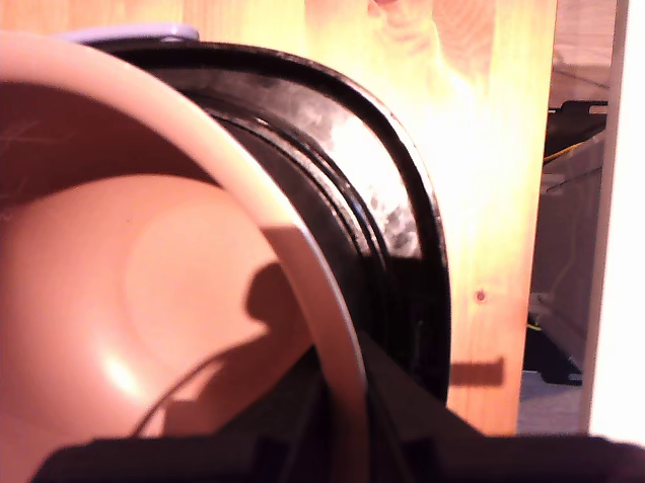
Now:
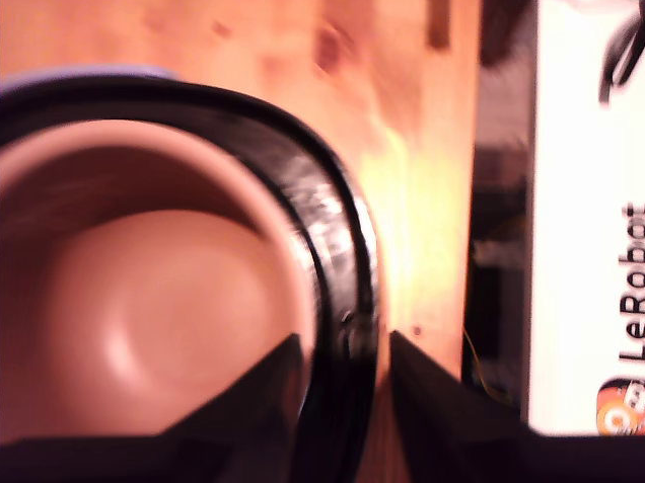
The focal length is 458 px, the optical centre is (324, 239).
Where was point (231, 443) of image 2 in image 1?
on the gripper
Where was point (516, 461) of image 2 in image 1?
on the gripper
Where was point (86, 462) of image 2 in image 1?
on the gripper
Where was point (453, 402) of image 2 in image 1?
on the gripper
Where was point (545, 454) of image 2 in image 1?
on the gripper
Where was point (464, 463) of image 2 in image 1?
on the gripper
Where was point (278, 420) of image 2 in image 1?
on the gripper
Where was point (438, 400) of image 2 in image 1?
on the gripper
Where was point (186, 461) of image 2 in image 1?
on the gripper
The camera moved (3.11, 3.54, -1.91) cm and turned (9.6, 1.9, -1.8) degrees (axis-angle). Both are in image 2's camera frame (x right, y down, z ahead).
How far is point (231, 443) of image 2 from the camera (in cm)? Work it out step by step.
In image 1: it moves with the camera, so can't triangulate
Depth ~ 7.7 cm
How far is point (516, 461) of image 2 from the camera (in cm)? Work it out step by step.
In image 1: it moves with the camera, so can't triangulate
Depth ~ 5.5 cm
